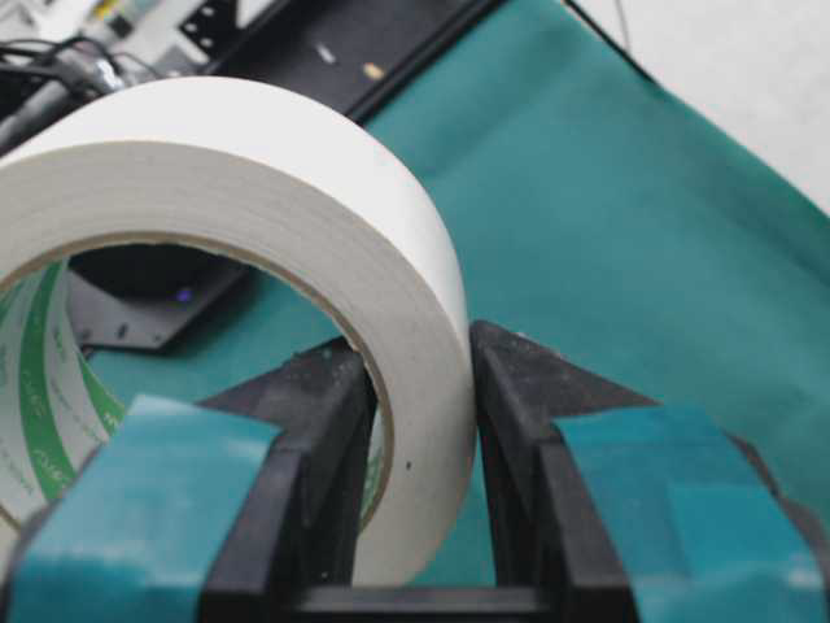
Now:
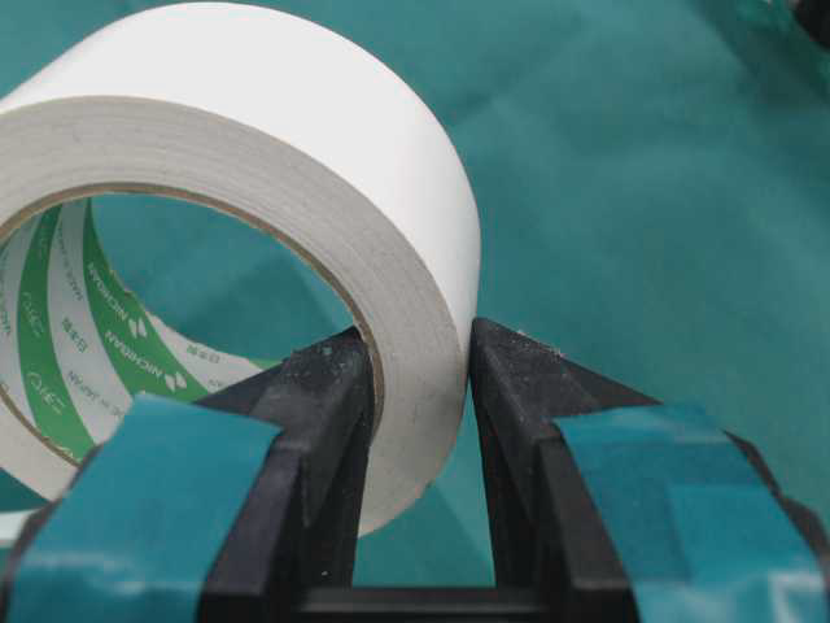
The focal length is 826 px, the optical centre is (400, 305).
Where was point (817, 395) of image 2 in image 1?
out of view
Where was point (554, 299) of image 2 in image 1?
out of view
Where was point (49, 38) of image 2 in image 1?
hidden
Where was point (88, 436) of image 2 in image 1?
out of view
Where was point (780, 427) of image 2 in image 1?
out of view
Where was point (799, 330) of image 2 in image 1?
out of view
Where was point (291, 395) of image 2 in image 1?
on the gripper
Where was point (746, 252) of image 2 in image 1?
out of view
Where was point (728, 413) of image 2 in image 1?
out of view
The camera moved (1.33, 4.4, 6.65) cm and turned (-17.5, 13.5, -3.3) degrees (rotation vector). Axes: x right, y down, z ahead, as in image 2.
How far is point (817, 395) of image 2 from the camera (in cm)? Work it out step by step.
Same point in image 1: out of view, so can't triangulate
Depth by eye ≈ 31.3 cm
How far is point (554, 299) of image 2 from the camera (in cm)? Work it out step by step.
Same point in image 1: out of view, so can't triangulate
Depth by eye ≈ 34.3 cm
